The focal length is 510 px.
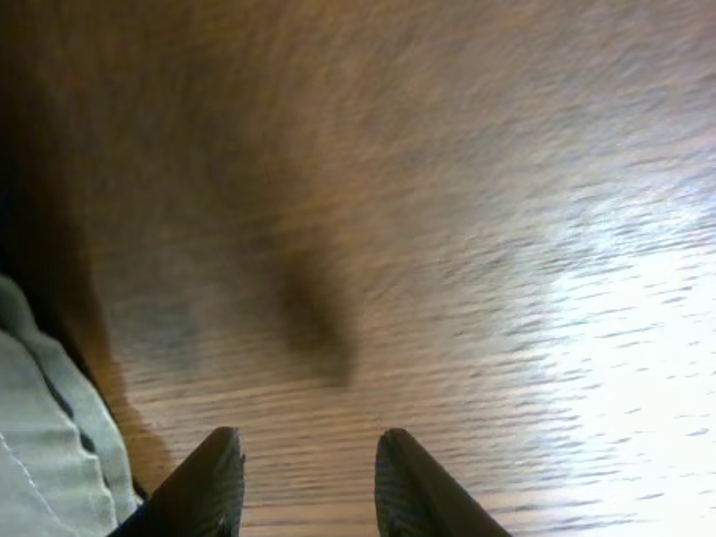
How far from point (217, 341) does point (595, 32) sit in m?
0.08

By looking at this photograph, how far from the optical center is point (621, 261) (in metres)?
0.09

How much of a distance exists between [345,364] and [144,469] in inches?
2.35

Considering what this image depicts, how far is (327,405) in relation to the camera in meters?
0.11

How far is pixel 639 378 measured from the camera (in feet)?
0.34

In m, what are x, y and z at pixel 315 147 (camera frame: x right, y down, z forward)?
(-0.007, -0.019, 0.082)

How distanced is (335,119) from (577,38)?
1.41 inches

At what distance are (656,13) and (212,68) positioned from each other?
0.206 feet

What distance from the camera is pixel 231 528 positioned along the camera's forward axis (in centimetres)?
8.6

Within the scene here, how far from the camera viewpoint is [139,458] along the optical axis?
11.8 centimetres

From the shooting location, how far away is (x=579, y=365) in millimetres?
103

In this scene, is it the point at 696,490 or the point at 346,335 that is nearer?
the point at 346,335

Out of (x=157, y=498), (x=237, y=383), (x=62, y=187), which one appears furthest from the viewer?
(x=237, y=383)

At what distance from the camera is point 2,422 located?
0.11m

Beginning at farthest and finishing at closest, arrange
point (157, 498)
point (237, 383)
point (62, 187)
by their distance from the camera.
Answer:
1. point (237, 383)
2. point (62, 187)
3. point (157, 498)

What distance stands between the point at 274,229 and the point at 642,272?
64mm

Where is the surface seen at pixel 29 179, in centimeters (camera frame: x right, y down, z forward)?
(-5.7, -1.6, 8.4)

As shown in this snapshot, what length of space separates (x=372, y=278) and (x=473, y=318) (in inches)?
0.81

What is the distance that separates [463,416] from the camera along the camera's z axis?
0.360 ft

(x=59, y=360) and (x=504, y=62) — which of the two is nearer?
(x=504, y=62)

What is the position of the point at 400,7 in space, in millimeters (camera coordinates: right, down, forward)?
(6, -37, 72)

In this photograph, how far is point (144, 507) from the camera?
61mm

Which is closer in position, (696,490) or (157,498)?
(157,498)
